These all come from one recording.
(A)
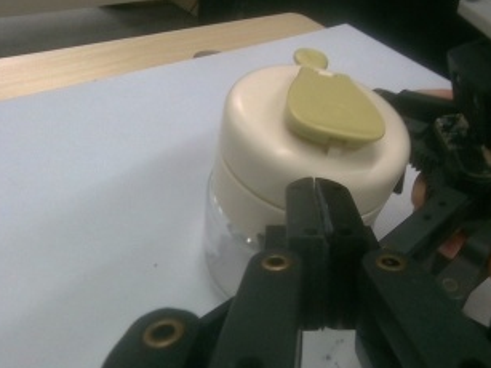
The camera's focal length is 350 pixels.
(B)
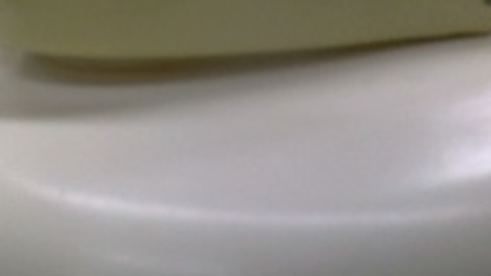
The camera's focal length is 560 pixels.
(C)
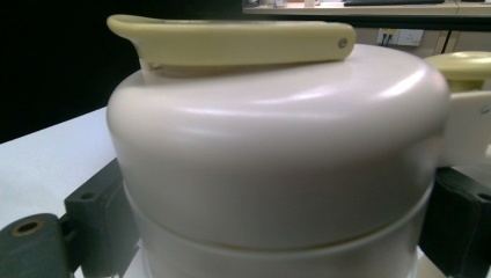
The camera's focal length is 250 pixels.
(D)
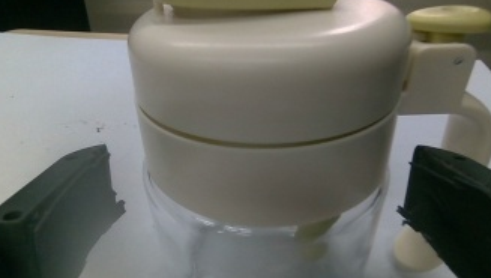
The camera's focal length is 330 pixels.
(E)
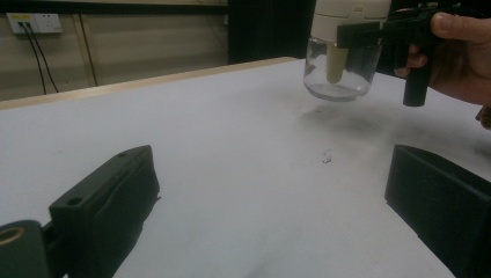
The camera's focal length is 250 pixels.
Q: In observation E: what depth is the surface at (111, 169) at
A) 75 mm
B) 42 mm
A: A
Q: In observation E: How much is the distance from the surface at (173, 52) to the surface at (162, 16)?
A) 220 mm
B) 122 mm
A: A
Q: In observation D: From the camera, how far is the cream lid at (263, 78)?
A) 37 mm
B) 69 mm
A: B
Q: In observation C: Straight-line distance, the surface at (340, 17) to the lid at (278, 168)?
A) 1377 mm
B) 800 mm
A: A
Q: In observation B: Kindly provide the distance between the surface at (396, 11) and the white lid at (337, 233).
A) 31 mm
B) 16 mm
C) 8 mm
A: A
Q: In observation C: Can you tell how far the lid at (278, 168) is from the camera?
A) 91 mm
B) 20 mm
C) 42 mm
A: C
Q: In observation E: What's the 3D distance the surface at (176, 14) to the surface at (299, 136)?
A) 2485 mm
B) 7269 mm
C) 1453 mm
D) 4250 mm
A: C
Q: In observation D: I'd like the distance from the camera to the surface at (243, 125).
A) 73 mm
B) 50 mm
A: A
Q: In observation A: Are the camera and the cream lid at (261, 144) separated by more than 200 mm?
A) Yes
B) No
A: B
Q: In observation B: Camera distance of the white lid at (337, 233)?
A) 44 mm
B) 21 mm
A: A
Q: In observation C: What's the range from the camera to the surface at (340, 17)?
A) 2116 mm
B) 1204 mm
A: B
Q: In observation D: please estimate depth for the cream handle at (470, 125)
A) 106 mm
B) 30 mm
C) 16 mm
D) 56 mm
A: A
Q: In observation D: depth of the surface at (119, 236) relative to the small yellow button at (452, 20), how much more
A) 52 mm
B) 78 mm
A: B
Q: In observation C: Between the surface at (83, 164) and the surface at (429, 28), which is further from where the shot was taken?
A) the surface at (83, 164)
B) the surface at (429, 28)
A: B
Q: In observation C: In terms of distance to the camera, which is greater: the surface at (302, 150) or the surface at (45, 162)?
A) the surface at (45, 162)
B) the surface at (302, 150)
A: A
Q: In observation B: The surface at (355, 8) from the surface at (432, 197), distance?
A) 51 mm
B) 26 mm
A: B
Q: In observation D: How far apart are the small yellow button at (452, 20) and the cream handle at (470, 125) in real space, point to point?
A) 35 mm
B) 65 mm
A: A
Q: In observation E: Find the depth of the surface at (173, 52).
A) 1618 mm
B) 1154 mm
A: A
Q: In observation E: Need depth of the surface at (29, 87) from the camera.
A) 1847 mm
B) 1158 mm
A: B
